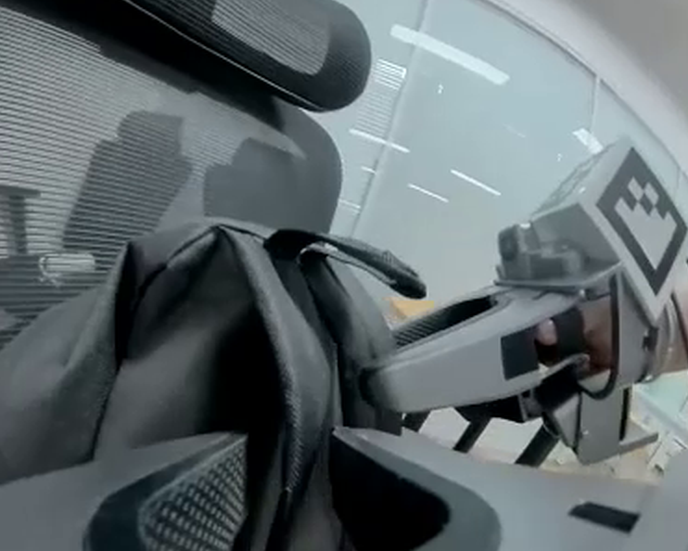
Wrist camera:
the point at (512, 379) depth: 13.7 centimeters
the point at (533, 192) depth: 131.5 centimeters
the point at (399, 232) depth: 129.3 centimeters
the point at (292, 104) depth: 27.7 centimeters
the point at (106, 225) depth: 15.5 centimeters
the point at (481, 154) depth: 126.2 centimeters
